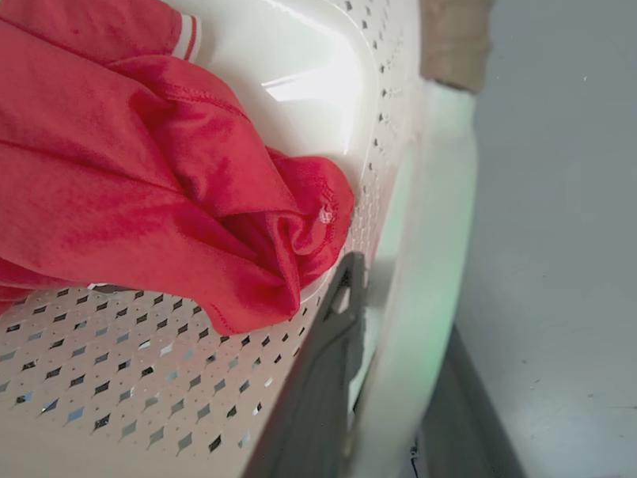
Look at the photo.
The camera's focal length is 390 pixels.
Is the spot at column 63, row 129 in front of the spot at column 249, row 83, as seen from the camera?
A. No
B. Yes
B. Yes
Can you tell how far the spot at column 277, row 265 is from the camera?
A. 14.0 cm
B. 8.8 cm
C. 22.3 cm
D. 35.6 cm
C. 22.3 cm
Please report the distance between the lens and the spot at column 163, row 134.
A. 21.1 cm
B. 42.6 cm
A. 21.1 cm
How much distance separates the camera from the spot at column 283, row 139?
A. 23.6 cm
B. 175.1 cm
C. 89.8 cm
D. 46.1 cm
A. 23.6 cm
Tell me how far into the scene the spot at column 199, row 110 sits, measured from the camera.
A. 31.5 cm
B. 20.9 cm
C. 13.9 cm
D. 47.3 cm
B. 20.9 cm
Give me the range from the camera to the spot at column 214, row 138.
A. 21.0 cm
B. 14.6 cm
C. 30.1 cm
D. 10.2 cm
A. 21.0 cm
Give an estimate of the distance between the spot at column 214, row 138 and the spot at column 283, row 139.
A. 1.0 cm
B. 0.5 cm
C. 4.3 cm
D. 2.1 cm
C. 4.3 cm
